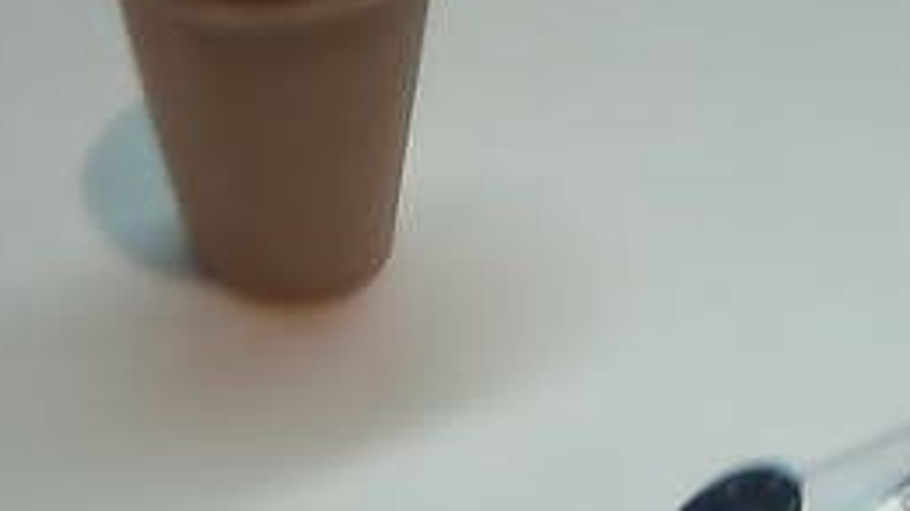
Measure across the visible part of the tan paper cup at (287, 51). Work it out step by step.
Actual size: about 6.3 cm
Endpoints: (148, 96), (425, 8)
Apparent size = sqrt((425 - 148)^2 + (96 - 8)^2) = 291 px
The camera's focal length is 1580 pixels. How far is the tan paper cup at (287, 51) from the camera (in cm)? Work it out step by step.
Distance from the camera = focal length * actual size / apparent size = 1580 * 6.3 / 291 = 34.2 cm
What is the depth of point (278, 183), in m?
0.357
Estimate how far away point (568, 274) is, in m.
0.412
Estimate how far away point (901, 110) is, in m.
0.465
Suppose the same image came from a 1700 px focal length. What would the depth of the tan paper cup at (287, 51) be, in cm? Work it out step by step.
Distance from the camera = focal length * actual size / apparent size = 1700 * 6.3 / 291 = 36.8 cm
